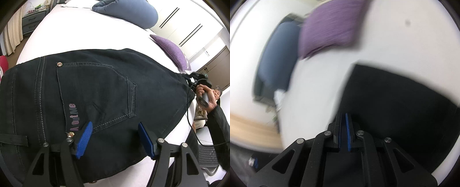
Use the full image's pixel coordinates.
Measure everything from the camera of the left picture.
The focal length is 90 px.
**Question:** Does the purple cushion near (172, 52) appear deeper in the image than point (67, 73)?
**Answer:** Yep.

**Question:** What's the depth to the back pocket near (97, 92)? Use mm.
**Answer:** 141 mm.

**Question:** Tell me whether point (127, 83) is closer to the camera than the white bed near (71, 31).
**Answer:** Yep.

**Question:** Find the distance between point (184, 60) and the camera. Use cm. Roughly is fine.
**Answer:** 53 cm.

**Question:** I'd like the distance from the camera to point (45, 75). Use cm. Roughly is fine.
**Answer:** 10 cm.

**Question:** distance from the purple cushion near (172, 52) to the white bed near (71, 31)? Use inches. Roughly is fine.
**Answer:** 28 in.

